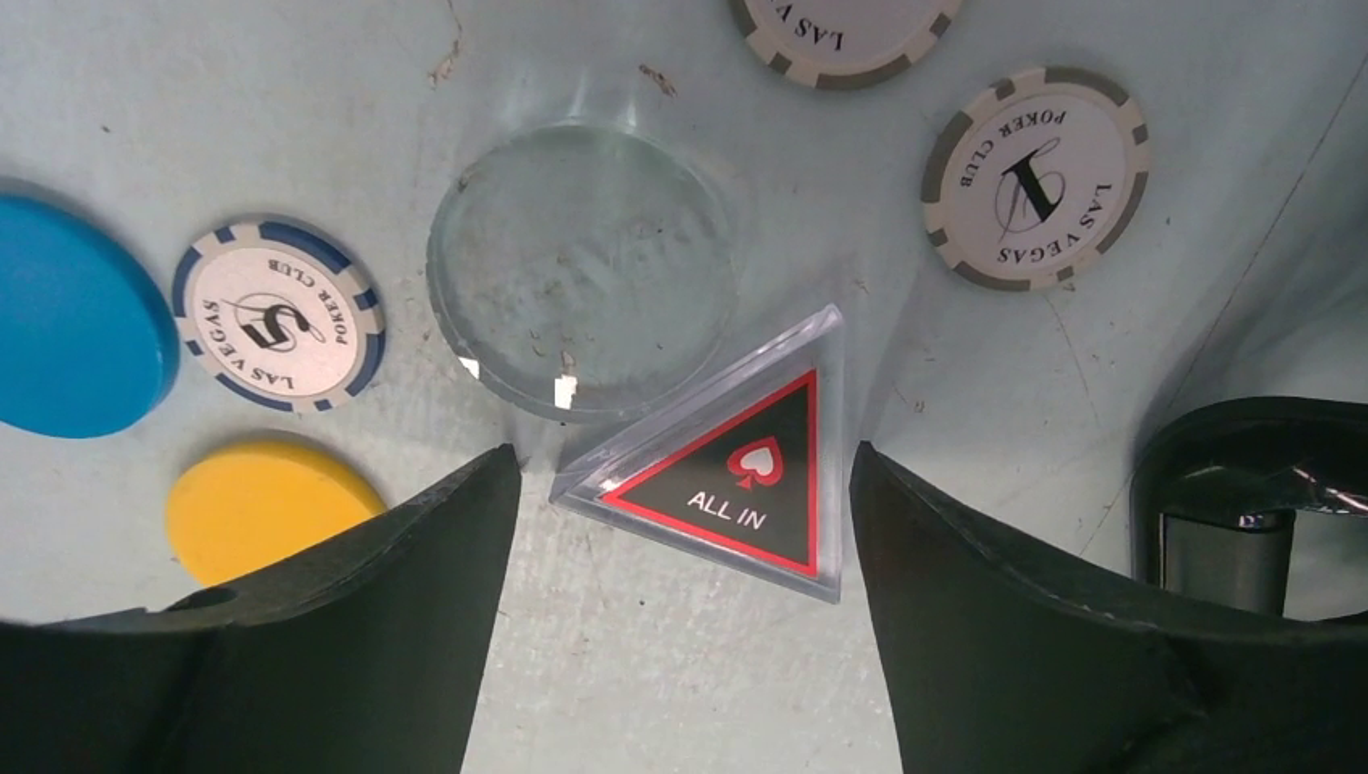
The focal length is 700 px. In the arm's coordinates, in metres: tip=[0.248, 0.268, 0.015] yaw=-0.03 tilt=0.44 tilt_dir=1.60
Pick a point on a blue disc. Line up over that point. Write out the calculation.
Blue disc: at (87, 329)
Where the gripper would land: (682, 466)
Gap right in the picture ≈ -0.116 m
Gap up in the picture ≈ 0.032 m
Picture right, in the arm's axes = (cos(yaw), sin(yaw)) = (cos(-0.03), sin(-0.03)) = (1.000, -0.030)
Picture up, in the arm's axes = (-sin(yaw), cos(yaw)) = (0.030, 1.000)
Move = gap right × picture right + gap up × picture up = -0.116 × (1.000, -0.030) + 0.032 × (0.030, 1.000) = (-0.115, 0.035) m
Target = tip + move = (0.248, 0.268) + (-0.115, 0.035) = (0.133, 0.303) m
Length of the move = √((-0.115)² + 0.035²) = 0.120 m
Lined up to begin with (within 0.02 m)? 0.120 ≥ 0.02, so no
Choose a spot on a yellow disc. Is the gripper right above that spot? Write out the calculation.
Yellow disc: at (268, 495)
Where the gripper would land: (682, 466)
Gap right in the picture ≈ -0.092 m
Gap up in the picture ≈ -0.008 m
Picture right, in the arm's axes = (cos(yaw), sin(yaw)) = (cos(-0.03), sin(-0.03)) = (1.000, -0.030)
Picture up, in the arm's axes = (-sin(yaw), cos(yaw)) = (0.030, 1.000)
Move = gap right × picture right + gap up × picture up = -0.092 × (1.000, -0.030) + (-0.008) × (0.030, 1.000) = (-0.092, -0.005) m
Target = tip + move = (0.248, 0.268) + (-0.092, -0.005) = (0.156, 0.263) m
Length of the move = √((-0.092)² + (-0.005)²) = 0.092 m
Lined up (within 0.02 m)? 0.092 ≥ 0.02, so no
